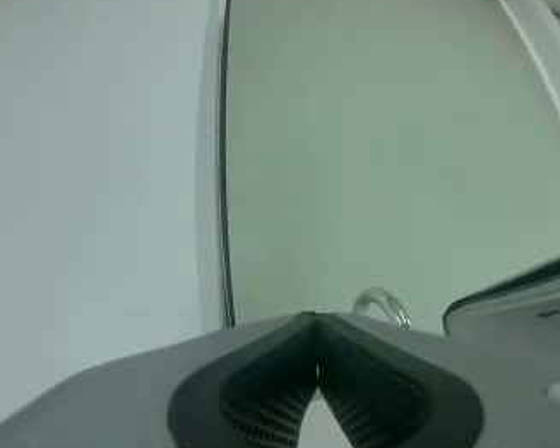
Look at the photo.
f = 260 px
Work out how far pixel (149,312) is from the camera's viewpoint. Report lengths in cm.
That's 44.0cm.
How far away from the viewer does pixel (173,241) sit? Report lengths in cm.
Maybe 45.7cm.
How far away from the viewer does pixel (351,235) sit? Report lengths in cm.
Roughly 62.5cm from the viewpoint.
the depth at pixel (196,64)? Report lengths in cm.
Around 51.2cm.
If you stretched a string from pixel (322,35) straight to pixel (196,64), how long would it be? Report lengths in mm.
It's about 497mm.
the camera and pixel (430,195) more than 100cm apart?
No.
